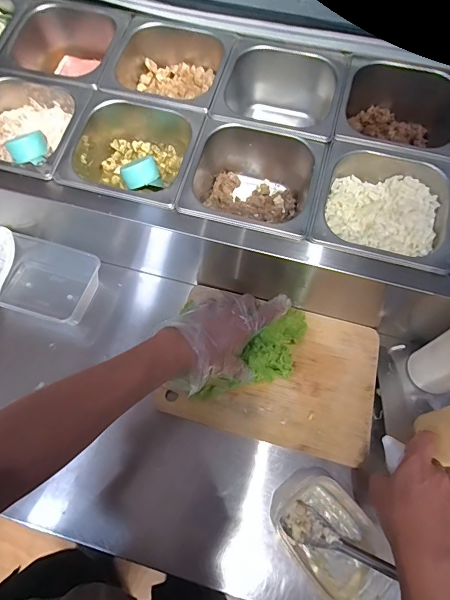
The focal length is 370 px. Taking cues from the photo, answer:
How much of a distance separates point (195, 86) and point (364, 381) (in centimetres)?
53.5

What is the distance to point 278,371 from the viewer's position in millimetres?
492

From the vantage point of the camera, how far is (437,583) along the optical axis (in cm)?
32.5

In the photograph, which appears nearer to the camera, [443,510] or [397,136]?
[443,510]

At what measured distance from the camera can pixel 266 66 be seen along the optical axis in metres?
0.58

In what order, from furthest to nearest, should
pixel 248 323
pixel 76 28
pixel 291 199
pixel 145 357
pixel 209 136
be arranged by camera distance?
pixel 76 28
pixel 291 199
pixel 209 136
pixel 248 323
pixel 145 357

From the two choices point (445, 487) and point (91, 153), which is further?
point (91, 153)

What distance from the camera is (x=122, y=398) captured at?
346 millimetres

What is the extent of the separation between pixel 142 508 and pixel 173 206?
19.75 inches

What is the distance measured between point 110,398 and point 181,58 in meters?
0.59

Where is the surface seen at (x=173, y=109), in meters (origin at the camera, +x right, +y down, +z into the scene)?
(-0.076, -0.279, 0.539)

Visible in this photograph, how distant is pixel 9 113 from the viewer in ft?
1.92

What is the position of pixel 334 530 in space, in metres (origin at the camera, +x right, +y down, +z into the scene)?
(0.133, 0.279, 0.446)

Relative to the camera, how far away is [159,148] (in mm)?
593

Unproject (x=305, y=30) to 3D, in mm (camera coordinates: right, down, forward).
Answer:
(125, -417, 571)

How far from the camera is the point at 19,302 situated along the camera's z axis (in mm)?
589

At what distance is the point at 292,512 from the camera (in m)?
0.46

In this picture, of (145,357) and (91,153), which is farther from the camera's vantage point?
(91,153)

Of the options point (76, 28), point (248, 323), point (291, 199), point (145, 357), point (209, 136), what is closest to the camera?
point (145, 357)

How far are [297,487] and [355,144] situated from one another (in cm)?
45.6

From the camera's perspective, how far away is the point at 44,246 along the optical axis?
656 millimetres

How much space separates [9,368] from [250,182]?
47.0cm

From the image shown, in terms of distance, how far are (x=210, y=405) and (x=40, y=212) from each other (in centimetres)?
44.6
